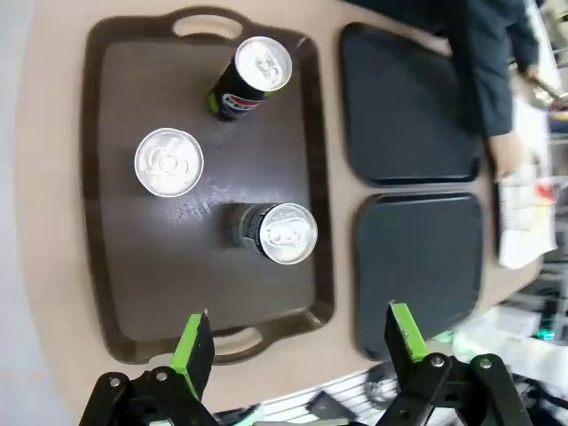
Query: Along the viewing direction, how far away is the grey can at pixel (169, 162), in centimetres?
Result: Around 22.7 cm
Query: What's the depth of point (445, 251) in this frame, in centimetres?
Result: Around 53.7 cm
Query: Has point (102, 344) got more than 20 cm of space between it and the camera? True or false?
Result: True
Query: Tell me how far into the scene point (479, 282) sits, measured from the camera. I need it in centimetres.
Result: Around 59.4 cm
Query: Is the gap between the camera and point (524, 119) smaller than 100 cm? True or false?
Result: True
